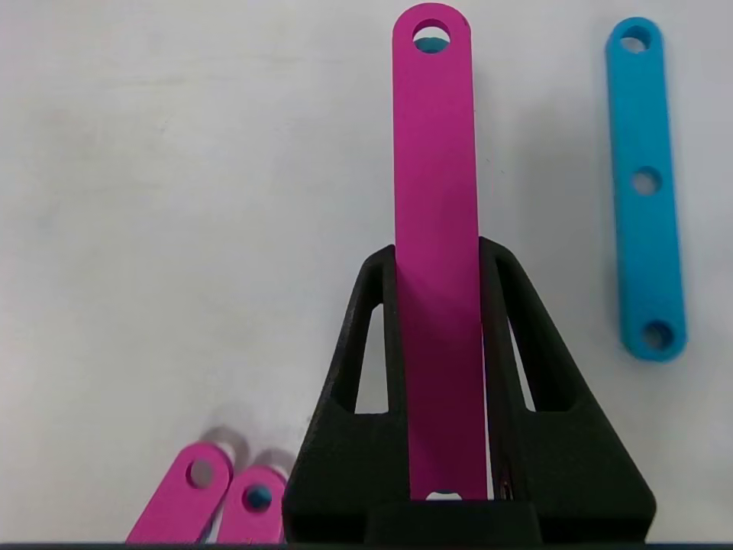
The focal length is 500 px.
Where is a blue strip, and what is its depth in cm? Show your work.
Position in the image: (650, 272)
Edge pixels: (614, 191), (673, 188)
Apparent size = sqrt((673 - 614)^2 + (191 - 188)^2) = 59 px
Real size: about 1.9 cm
Distance from the camera = focal length * real size / apparent size = 500 * 1.9 / 59 = 16.1 cm
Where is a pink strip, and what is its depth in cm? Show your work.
Position in the image: (436, 205)
Edge pixels: (395, 253), (478, 250)
Apparent size = sqrt((478 - 395)^2 + (253 - 250)^2) = 83 px
Real size: about 2.0 cm
Distance from the camera = focal length * real size / apparent size = 500 * 2.0 / 83 = 12.0 cm
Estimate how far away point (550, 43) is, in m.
0.181
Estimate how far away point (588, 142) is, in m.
0.174
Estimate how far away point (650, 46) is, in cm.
16.8
